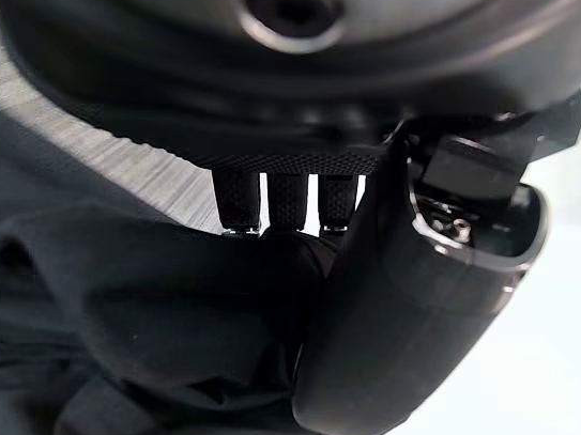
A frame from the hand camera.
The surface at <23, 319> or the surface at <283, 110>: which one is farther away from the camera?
The surface at <23, 319>, it's more distant.
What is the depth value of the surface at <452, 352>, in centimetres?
Estimated at 6.3 cm.
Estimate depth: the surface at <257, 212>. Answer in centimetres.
Maybe 13.1 cm.
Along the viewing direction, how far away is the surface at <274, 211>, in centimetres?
13.3 cm from the camera.
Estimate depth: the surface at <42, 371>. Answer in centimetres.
Looks like 13.2 cm.
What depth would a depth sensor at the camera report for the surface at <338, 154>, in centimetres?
Maybe 8.8 cm.
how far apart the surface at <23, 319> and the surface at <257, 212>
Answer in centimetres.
10.4 cm
